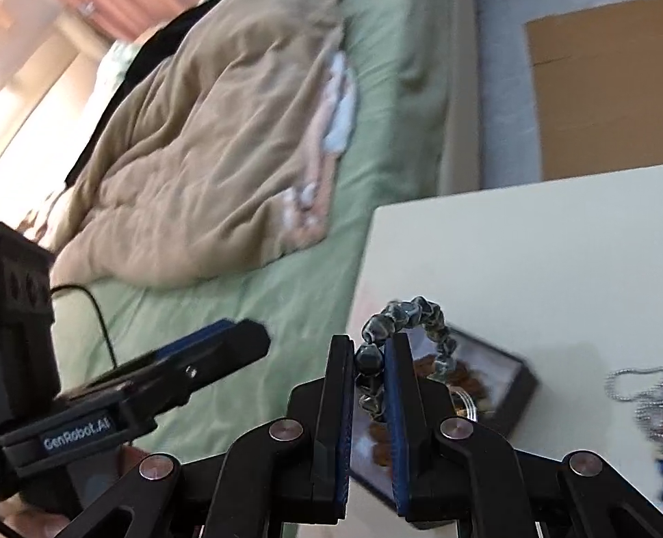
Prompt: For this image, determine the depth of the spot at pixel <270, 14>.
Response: 23.6 inches.

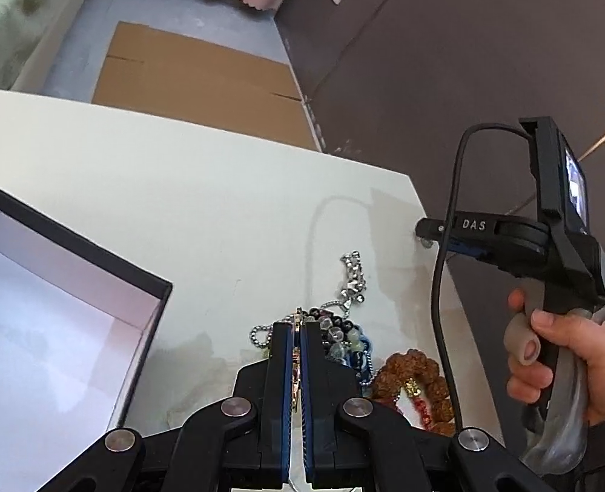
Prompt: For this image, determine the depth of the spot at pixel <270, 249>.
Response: 9.8 inches.

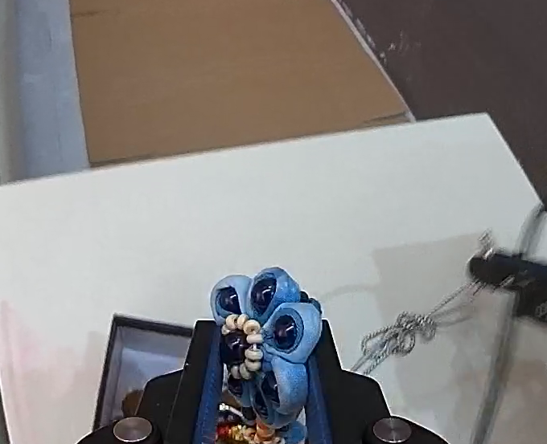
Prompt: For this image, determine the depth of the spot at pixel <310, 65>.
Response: 42.4 inches.

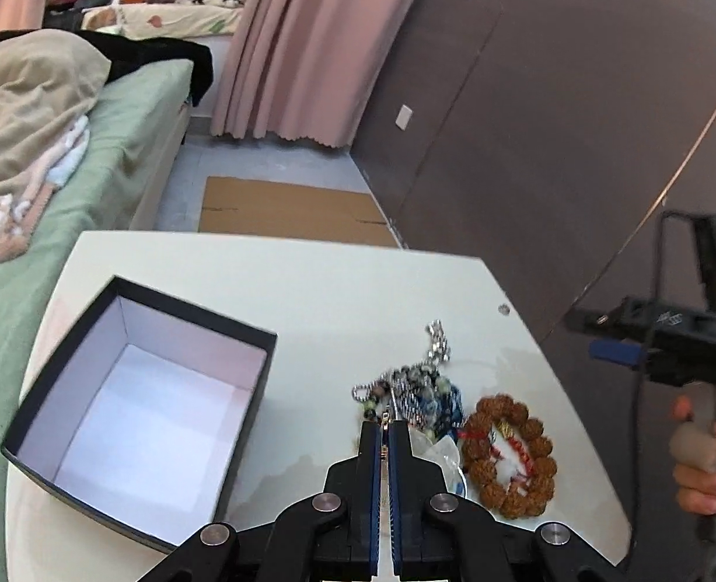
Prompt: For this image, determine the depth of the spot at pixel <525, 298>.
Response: 29.6 inches.

